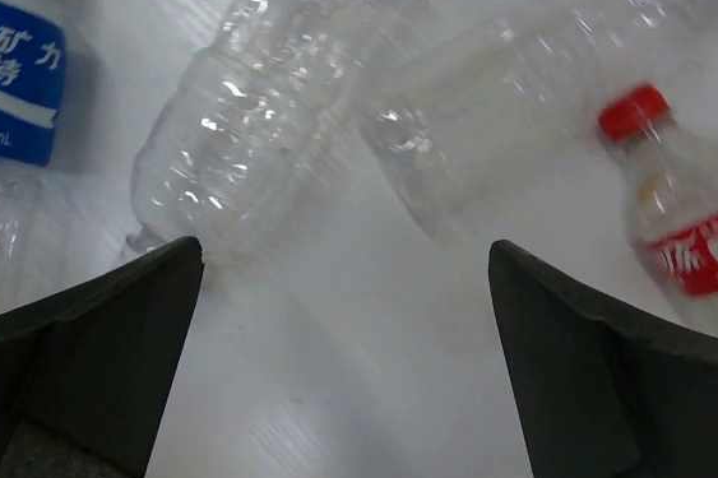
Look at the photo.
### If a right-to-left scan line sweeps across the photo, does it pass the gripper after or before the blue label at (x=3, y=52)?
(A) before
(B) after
A

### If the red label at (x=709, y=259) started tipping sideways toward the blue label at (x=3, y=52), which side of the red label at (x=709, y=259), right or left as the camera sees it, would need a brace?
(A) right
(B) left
B

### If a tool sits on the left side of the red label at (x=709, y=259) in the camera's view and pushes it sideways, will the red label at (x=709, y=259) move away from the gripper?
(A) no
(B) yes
B

